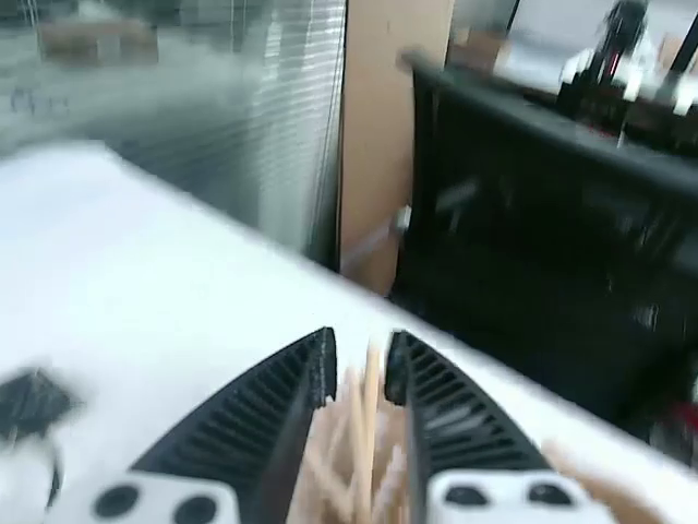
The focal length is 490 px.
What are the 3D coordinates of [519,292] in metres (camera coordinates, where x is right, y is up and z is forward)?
(0.211, -0.039, 0.646)

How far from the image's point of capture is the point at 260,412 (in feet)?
0.33

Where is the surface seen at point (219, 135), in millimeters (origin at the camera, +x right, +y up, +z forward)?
(-246, 224, 874)

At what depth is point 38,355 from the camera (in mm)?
369

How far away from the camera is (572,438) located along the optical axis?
1.266 feet

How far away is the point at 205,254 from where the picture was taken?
1.589 ft

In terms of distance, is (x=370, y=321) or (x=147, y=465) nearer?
(x=147, y=465)

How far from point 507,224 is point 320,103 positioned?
23.12 inches

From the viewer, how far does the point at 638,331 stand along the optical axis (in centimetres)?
57.5

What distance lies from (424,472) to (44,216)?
0.53 meters

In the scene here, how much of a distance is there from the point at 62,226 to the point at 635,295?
0.61m

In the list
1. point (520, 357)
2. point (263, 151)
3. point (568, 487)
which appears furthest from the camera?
point (263, 151)

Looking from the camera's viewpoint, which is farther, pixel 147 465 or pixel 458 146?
pixel 458 146

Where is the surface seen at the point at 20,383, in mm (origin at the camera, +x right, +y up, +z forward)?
(-156, -56, 227)

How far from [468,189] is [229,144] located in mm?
480

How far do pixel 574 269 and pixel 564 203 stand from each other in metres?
0.09

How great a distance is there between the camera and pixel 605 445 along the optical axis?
0.39 metres

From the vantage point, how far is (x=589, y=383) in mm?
648

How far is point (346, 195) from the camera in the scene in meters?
1.08

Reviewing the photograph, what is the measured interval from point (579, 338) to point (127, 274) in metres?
0.53

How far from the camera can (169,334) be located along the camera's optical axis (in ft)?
1.32

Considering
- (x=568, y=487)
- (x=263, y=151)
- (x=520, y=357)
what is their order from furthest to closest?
1. (x=263, y=151)
2. (x=520, y=357)
3. (x=568, y=487)

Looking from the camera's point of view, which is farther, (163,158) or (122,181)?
(163,158)
